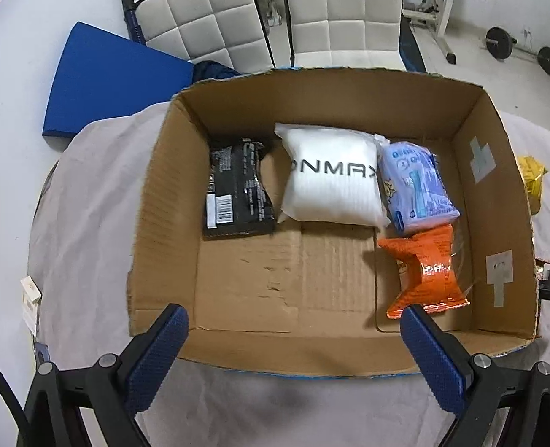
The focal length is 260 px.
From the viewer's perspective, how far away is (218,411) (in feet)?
0.76

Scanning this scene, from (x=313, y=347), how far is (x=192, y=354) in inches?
3.94

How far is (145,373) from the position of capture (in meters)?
0.07

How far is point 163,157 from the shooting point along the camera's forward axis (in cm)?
22.9

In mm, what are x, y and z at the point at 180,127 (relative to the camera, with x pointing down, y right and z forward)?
(-103, -102, 252)

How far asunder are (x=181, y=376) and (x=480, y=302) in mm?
342

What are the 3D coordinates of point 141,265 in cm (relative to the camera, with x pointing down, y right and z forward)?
(3.5, -11.4, 19.7)

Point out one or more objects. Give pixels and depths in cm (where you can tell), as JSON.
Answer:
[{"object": "blue packet", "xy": [416, 188], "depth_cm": 22.4}, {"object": "open cardboard box", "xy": [498, 179], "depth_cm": 17.7}, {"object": "small white card", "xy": [30, 297]}, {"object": "black packet", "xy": [236, 192], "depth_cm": 28.1}, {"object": "orange packet", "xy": [424, 273], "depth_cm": 18.7}, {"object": "white ONMAX pack", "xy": [333, 179], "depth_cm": 23.0}]

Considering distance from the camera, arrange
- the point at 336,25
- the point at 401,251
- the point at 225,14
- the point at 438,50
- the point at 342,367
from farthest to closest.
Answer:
the point at 438,50, the point at 336,25, the point at 225,14, the point at 401,251, the point at 342,367

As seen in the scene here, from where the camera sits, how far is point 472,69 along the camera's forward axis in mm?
1142

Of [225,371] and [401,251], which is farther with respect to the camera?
[225,371]

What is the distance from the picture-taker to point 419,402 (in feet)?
0.64

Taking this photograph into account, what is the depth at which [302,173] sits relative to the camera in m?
0.23

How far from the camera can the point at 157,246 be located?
8.71 inches

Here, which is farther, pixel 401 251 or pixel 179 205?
pixel 179 205

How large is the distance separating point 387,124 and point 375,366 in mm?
252

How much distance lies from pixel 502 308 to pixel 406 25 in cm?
167.3

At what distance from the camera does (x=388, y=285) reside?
0.790 ft
